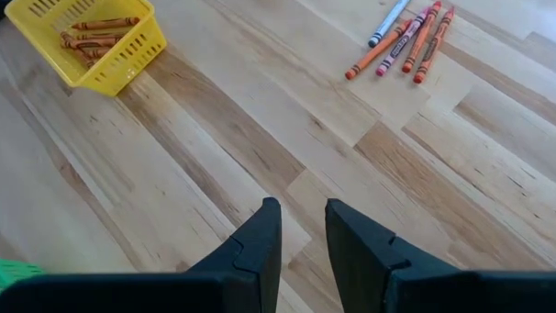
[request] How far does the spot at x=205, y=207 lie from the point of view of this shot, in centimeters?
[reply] roughly 29.3 cm
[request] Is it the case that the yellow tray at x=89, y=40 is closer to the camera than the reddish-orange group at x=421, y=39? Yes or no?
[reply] no
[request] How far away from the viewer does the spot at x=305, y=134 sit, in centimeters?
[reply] roughly 29.7 cm
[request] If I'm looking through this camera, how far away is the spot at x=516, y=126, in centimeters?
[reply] roughly 26.7 cm
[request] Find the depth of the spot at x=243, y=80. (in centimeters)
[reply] roughly 32.5 cm
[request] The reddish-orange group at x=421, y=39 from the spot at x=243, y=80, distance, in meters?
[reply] roughly 0.187 m
